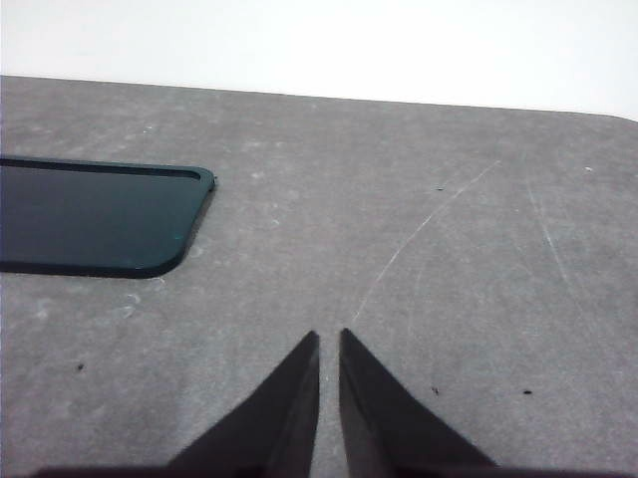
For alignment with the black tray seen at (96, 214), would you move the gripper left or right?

left

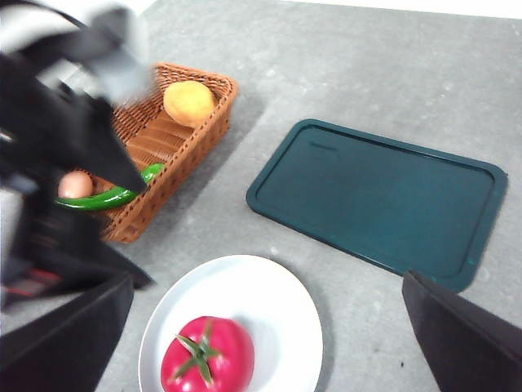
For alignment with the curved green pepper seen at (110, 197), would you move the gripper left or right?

left

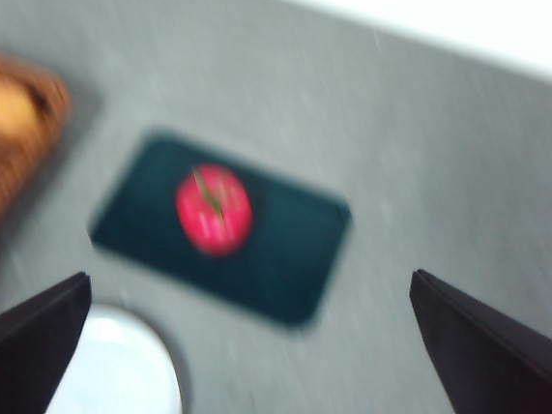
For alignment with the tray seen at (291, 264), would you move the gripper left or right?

right

